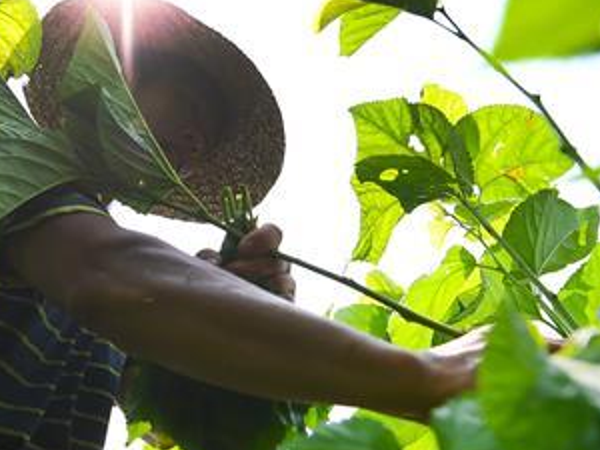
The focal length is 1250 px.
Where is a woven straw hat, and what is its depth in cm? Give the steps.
Pixel: (195, 47)
Opposite edges: (53, 9), (281, 159)
Span in the image = sqrt((281 - 53)^2 + (159 - 9)^2) = 273 px
Real span: about 34.8 cm
Depth = focal length * real span / span in the image = 1250 * 34.8 / 273 = 159.3 cm
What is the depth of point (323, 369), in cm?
90.7
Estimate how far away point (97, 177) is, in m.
1.176
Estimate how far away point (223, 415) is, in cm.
116.9
